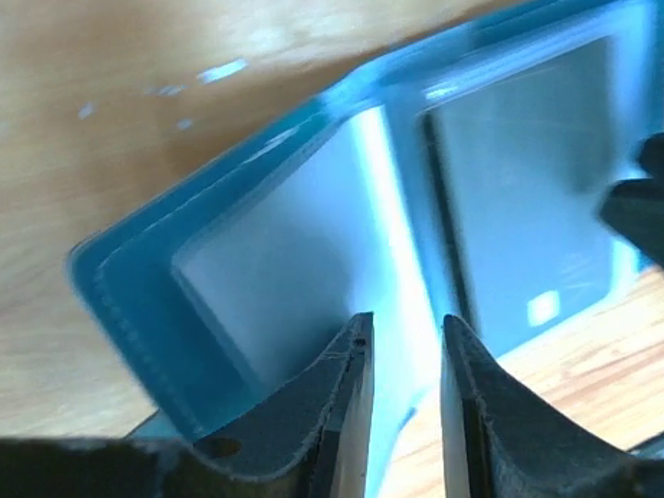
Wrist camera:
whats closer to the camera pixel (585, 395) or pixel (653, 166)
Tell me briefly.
Pixel (653, 166) is closest.
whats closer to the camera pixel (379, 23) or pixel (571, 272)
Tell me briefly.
Pixel (379, 23) is closest.
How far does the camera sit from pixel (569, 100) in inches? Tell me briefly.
Its depth is about 5.8 in.
